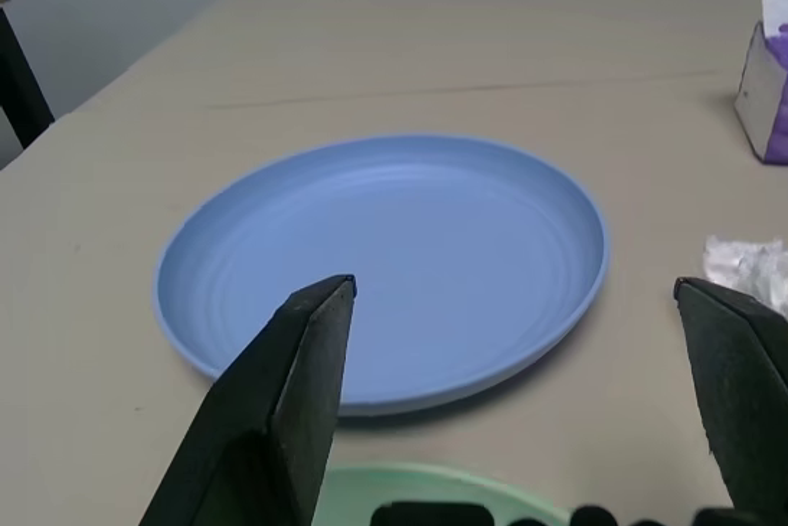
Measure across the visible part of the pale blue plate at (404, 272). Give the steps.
Physical size ≈ 17.8 cm
Edges: (157, 311), (609, 241)
Apparent size = √((609 - 157)² + (311 - 241)²) = 457 px
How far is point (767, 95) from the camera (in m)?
0.33
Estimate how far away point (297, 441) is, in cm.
8.3
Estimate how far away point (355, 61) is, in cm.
53.1
